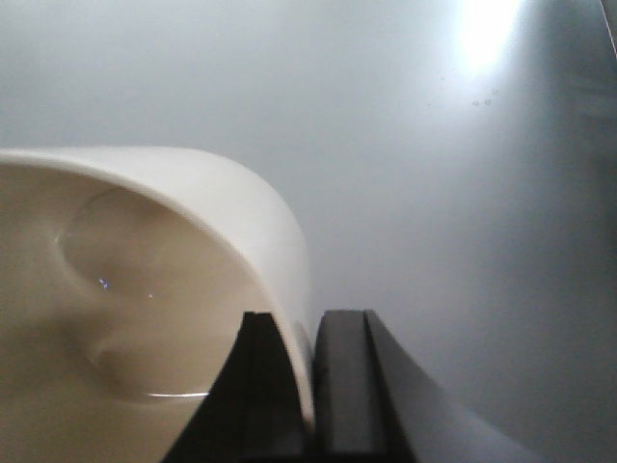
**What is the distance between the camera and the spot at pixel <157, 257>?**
About 161 mm from the camera.

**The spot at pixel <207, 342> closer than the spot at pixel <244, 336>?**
no

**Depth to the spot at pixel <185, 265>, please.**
161 mm from the camera.

